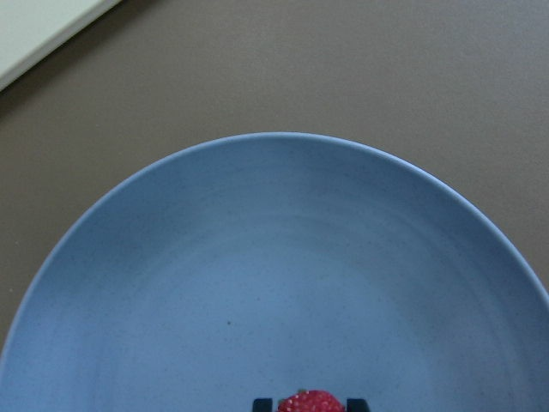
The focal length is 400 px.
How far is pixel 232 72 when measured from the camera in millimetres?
210

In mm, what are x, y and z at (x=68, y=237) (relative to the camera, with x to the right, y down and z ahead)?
(-86, 14, 165)

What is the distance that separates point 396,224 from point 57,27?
0.717ft

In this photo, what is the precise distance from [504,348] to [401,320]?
1.53 inches

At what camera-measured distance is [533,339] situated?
0.144 meters

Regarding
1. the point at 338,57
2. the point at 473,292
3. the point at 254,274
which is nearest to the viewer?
the point at 473,292

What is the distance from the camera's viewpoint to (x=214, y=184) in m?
0.176

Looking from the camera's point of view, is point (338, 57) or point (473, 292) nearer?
point (473, 292)

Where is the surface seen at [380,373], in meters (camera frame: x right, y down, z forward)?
(0.044, 0.071, 0.166)

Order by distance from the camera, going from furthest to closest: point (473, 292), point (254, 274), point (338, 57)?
point (338, 57)
point (254, 274)
point (473, 292)

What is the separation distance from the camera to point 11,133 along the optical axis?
220mm

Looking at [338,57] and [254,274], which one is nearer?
[254,274]

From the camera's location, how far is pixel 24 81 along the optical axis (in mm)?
227

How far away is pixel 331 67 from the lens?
0.204 metres

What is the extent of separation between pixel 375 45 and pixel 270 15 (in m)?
0.059

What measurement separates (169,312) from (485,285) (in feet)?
0.444

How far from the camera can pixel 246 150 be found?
16.8cm

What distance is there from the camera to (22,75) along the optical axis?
22.8 cm

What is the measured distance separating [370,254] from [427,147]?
5.9cm

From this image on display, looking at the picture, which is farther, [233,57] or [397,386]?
[233,57]

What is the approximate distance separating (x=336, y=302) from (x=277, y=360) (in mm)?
36

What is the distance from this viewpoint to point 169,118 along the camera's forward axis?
20.9cm

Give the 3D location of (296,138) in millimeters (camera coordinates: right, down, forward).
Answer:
(9, -27, 164)
